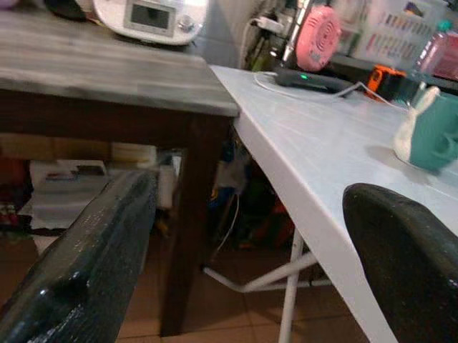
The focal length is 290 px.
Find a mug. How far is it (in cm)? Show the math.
Location: (426, 137)
Edge pixels: (426, 89), (426, 168)
Size in pixels = 168 − 89 = 79 px
Actual size ≈ 10.2 cm
Distance from the camera = focal length × actual size ÷ size in pixels = 290 × 10.2 ÷ 79 = 37.4 cm
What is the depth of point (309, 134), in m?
0.421
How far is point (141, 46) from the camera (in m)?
0.702
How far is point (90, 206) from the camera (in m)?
0.073
